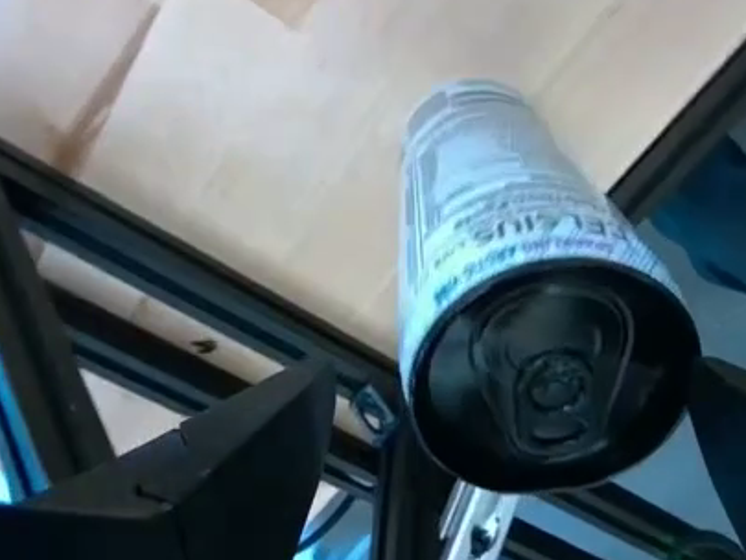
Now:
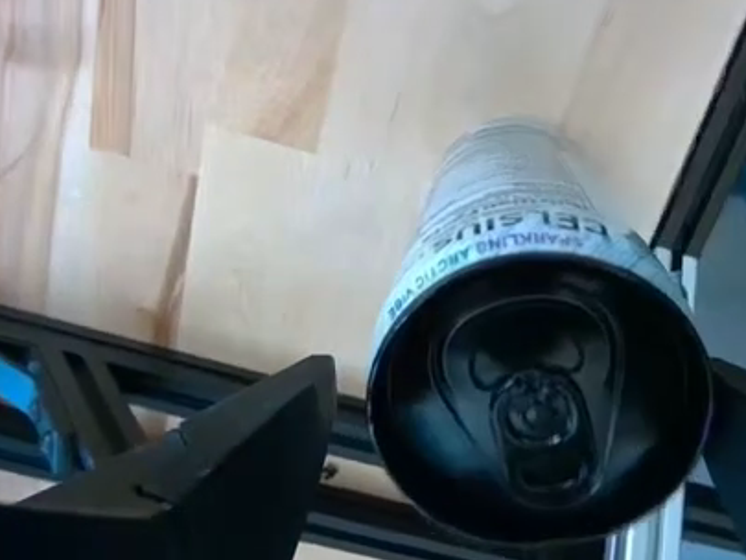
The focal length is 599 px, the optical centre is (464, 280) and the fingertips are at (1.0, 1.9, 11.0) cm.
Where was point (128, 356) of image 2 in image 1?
[21, 171]
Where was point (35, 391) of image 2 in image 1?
out of view
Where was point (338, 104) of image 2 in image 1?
out of view
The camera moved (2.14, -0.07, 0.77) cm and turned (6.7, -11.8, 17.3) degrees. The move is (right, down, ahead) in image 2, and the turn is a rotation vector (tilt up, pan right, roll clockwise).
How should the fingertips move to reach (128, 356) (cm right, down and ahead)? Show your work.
Same point in image 1: (21, 171)
Lens distortion: small
With the camera's turn undone = (21, 171) rotated by (-6.7, 11.8, -17.3) degrees = (187, 353)
Disparity in x = 187 - 128 = 59 px
Pixels from centre = 187 - 464 = -277 px
Depth = (focal length × move right - pixels from centre × move ahead) / disparity = (599 × 2.14 - (-277) × 0.77) / 59 = (1281.86 - (-213.29)) / 59 = 1495.15 / 59 = 25.3 cm
Right of the camera ≈ -14.4 cm
Down from the camera ≈ 3.2 cm
From the fingertips = (right, down, depth) - fingertips = (-14.4, 3.2, 25.3) - (1.0, 1.9, 11.0) = (-15.4, 1.3, 14.3) cm
If I closed now, would that point be between the fingertips? no
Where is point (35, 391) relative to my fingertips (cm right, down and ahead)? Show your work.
Same point in image 1: out of view, so can't triangulate
Depth ≈ 22.5 cm
Right of the camera ≈ -16.3 cm
Down from the camera ≈ 4.2 cm
From the fingertips = (right, down, depth) - fingertips = (-16.3, 4.2, 22.5) - (1.0, 1.9, 11.0) = (-17.3, 2.3, 11.5) cm
If I closed now, would that point be between the fingertips? no
